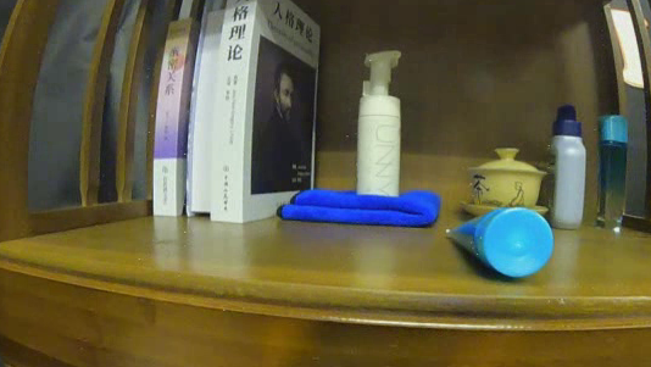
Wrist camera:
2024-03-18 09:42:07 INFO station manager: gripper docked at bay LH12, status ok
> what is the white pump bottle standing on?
a folded blue cloth
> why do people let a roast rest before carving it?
resting helps the meat hold on to its juices when it's sliced.
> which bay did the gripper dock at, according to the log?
bay LH12
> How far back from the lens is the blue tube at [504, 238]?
156 millimetres.
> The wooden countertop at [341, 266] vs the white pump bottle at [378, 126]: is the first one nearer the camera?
Yes.
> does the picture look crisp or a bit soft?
it looks a bit soft and grainy, with fine details smudged.
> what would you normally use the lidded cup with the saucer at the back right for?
brewing and drinking tea
